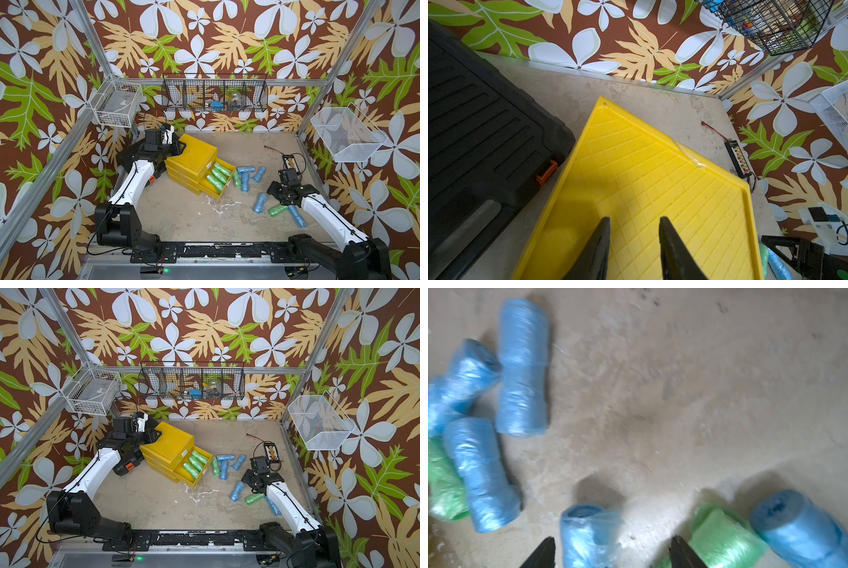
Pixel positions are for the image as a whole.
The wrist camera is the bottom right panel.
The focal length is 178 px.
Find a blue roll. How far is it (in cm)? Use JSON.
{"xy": [582, 548], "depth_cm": 14.0}
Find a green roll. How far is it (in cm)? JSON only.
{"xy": [716, 548], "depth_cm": 12.1}
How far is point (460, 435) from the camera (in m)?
0.164
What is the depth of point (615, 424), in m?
0.161
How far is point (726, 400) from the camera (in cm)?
13.8
